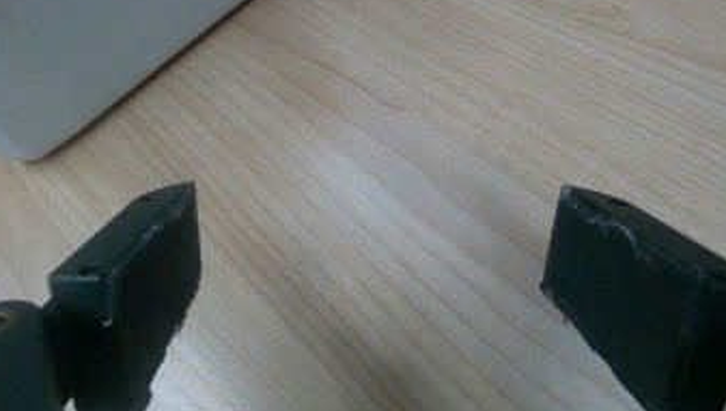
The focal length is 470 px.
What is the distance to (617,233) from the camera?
0.08 metres

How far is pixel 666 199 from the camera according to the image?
15.7cm

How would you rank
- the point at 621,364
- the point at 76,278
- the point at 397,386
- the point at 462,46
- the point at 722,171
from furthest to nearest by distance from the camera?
the point at 462,46, the point at 722,171, the point at 397,386, the point at 621,364, the point at 76,278

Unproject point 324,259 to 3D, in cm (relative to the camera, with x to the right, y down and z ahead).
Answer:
(-1.3, 1.7, 15.1)

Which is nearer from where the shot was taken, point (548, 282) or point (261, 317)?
point (548, 282)

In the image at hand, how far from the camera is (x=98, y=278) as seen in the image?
61 millimetres

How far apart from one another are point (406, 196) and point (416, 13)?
0.293 feet

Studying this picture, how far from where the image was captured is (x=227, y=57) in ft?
0.64

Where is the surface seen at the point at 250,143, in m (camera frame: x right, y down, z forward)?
(-0.042, -0.024, 0.173)

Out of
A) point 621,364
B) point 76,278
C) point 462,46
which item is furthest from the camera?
point 462,46

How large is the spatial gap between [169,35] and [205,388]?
0.13m

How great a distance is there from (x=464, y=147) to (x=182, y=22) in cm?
12.2

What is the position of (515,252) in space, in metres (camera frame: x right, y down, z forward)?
(0.047, 0.015, 0.150)

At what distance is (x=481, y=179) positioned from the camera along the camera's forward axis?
6.38 inches

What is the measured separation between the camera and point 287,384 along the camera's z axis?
134 mm

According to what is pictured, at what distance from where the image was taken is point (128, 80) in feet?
0.58

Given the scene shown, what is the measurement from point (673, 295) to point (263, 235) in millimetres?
115

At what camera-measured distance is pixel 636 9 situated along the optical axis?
7.70 inches

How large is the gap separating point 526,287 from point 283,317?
2.91 inches

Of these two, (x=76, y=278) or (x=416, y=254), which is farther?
(x=416, y=254)

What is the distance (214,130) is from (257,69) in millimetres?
33

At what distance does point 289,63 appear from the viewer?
0.19 meters

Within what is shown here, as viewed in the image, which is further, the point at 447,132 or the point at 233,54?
the point at 233,54
